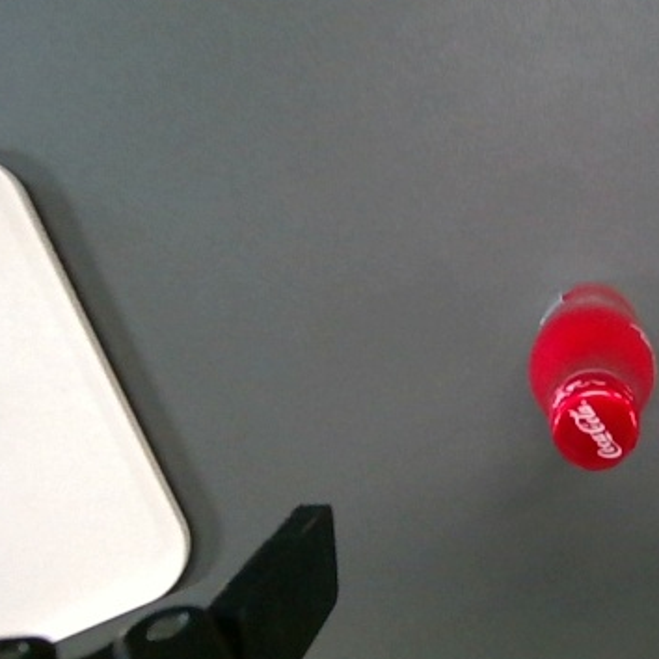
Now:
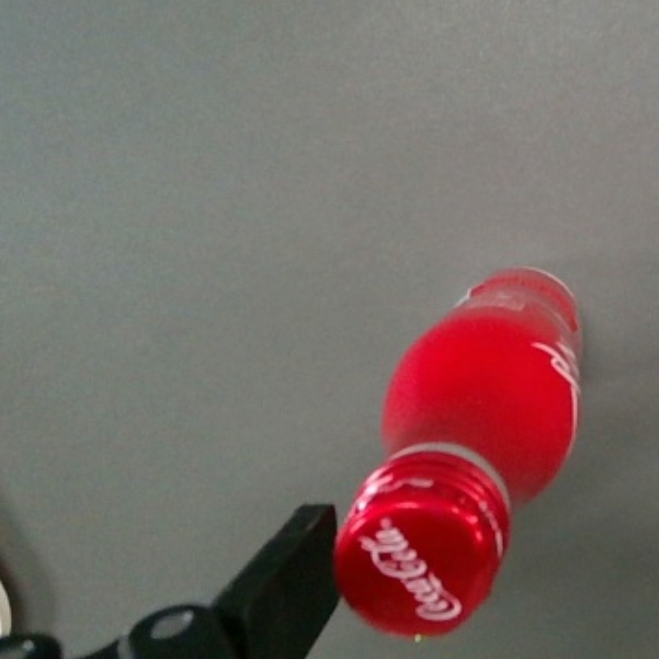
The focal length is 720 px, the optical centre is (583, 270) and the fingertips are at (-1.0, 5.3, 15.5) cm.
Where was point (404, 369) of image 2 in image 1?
[538, 347]
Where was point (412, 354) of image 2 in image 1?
[539, 337]
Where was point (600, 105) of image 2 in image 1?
[652, 145]
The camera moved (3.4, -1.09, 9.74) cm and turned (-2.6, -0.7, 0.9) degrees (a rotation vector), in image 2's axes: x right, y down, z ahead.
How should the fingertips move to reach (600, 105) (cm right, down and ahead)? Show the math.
Match in image 1: (652, 145)
Lens distortion: small
Without the rotation = (652, 145) rotated by (2.6, 0.7, -0.9) degrees = (659, 110)
Disparity in x = 659 - 600 = 59 px
Pixels from centre = 659 - 583 = 76 px
Depth = (focal length * move right - pixels from centre * move ahead) / disparity = (720 * 3.4 - 76 * 9.74) / 59 = (2448 - 740.24) / 59 = 1707.76 / 59 = 28.9 cm
Right of the camera = (x - centre x) * depth / focal length = (600 - 583) * 28.9 / 720 = 0.7 cm
Down from the camera = (y - centre y) * depth / focal length = (105 - 270) * 28.9 / 720 = -6.6 cm
Offset = (right, down, depth) - fingertips = (0.7, -6.6, 28.9) - (-1.0, 5.3, 15.5) = (1.7, -11.9, 13.4) cm
Between the fingers? no
